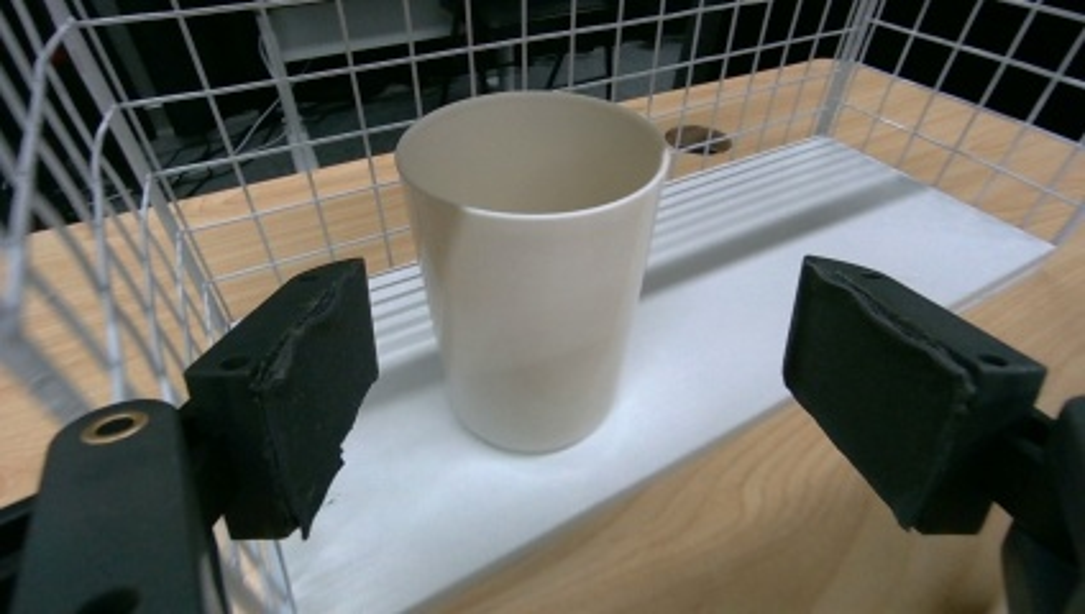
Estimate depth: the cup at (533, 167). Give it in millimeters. Approximately 188 mm.
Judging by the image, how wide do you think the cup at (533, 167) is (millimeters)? I'd estimate 64 mm.
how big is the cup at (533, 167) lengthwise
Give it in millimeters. It's 118 mm long.
